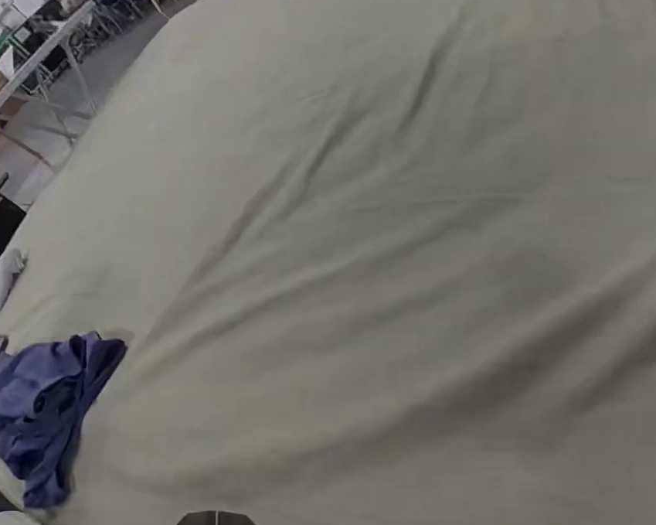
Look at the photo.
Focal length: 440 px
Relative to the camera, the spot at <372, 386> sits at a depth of 29.1 centimeters.
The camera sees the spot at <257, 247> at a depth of 42.4 centimeters.
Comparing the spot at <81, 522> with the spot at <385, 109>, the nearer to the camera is the spot at <81, 522>.
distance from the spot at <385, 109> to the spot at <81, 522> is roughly 51.9 centimeters
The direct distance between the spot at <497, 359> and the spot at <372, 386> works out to 8.5 centimeters.
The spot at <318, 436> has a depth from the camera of 28.3 centimeters.
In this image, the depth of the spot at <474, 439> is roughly 24.4 centimeters.
